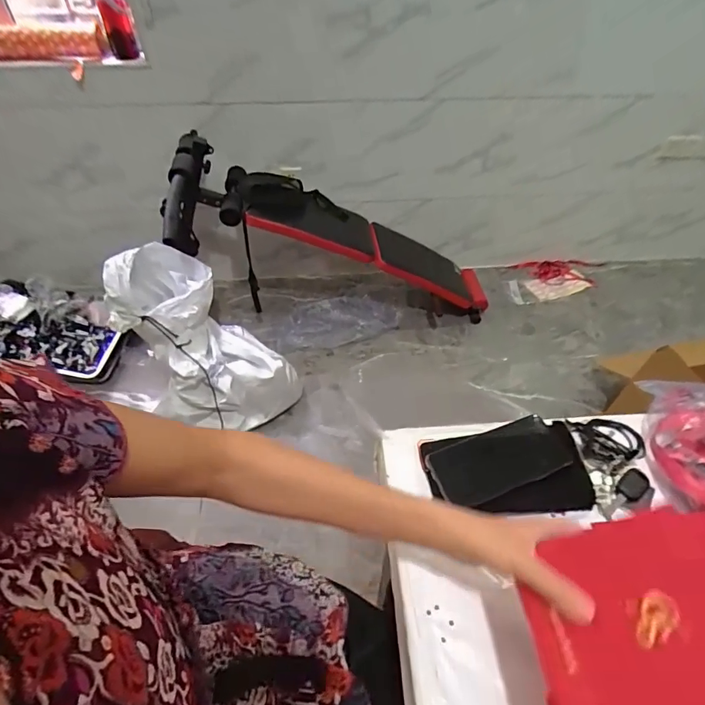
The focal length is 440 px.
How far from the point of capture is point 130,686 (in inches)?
9.17

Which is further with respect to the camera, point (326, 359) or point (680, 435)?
point (326, 359)

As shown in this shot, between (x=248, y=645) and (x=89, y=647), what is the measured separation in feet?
0.88

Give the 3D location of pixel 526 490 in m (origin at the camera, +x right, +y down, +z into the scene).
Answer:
(0.205, 0.163, 0.524)

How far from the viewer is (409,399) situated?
1.75 metres

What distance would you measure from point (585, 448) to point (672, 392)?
160 millimetres

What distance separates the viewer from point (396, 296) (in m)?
2.00

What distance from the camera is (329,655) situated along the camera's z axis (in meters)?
0.51

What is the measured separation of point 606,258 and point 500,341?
2.621 ft

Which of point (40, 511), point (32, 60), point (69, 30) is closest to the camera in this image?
point (40, 511)

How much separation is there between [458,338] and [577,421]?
120.2 centimetres

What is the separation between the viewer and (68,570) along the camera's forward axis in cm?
23.3

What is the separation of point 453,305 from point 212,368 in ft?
3.21

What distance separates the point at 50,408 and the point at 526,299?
77.30 inches

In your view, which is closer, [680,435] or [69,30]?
[680,435]

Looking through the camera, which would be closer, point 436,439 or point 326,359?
point 436,439

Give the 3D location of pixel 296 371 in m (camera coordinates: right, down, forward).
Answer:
(-0.221, 0.076, 1.766)

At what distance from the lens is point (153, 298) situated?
5.192 ft

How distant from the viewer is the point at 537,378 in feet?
5.76

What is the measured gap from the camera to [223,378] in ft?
4.77

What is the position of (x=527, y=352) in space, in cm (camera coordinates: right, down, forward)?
(71.8, -0.1, 181.7)

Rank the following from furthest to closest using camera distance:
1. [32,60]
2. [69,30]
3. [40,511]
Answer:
[69,30] > [32,60] > [40,511]

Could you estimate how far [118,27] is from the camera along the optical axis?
158.9 cm
